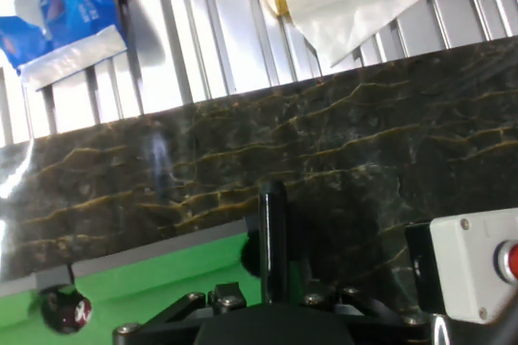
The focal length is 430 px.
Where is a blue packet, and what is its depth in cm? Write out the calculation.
Pixel: (50, 52)
Endpoints: (7, 55), (118, 16)
Apparent size = √((118 - 7)² + (55 - 16)²) = 118 px
Real size ≈ 9.3 cm
Depth = focal length · real size / apparent size = 430 · 9.3 / 118 = 33.9 cm
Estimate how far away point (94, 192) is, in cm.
37.2
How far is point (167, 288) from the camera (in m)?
0.309
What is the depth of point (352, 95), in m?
0.386
